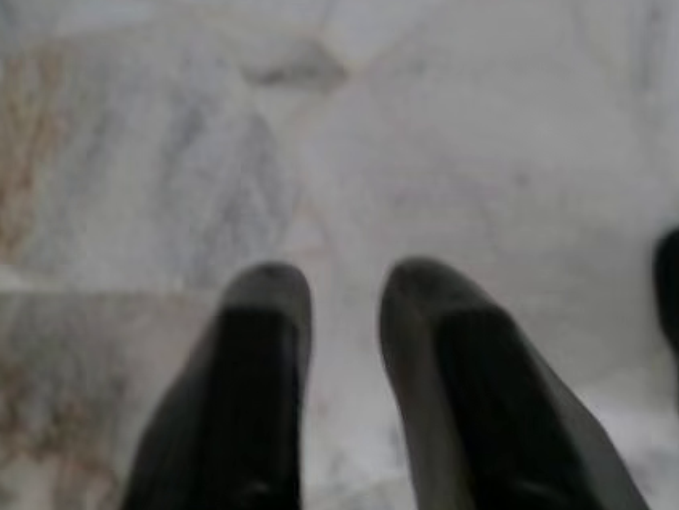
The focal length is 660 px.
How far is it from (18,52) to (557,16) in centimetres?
66.9

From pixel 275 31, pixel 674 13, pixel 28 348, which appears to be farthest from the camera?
pixel 28 348

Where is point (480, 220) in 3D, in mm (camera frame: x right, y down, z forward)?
(145, -36, 681)

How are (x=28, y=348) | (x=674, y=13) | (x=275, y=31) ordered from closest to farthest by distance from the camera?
(x=674, y=13) → (x=275, y=31) → (x=28, y=348)

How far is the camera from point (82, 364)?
2.661ft

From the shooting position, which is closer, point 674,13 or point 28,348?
point 674,13

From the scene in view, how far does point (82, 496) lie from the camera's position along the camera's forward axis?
81.6 centimetres

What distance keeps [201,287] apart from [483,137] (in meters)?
0.358

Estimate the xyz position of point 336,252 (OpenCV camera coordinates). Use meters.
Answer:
(-0.004, -0.003, 0.717)

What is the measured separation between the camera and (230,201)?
74.7 centimetres

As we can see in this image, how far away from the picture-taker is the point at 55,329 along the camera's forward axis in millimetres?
822

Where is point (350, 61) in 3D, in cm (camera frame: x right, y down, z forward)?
(1.2, -21.2, 71.1)

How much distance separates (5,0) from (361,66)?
511 millimetres

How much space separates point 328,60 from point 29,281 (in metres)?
0.480

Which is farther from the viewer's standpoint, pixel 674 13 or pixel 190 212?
pixel 190 212

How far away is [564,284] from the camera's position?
662 mm

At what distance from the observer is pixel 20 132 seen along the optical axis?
32.76 inches

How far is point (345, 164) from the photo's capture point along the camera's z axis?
2.340 feet

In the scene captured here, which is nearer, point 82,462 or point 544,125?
point 544,125

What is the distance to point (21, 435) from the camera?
83.9cm

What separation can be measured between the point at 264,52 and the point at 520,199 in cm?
32.8

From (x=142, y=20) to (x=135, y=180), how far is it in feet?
0.659

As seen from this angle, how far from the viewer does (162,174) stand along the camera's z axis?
77.3 centimetres
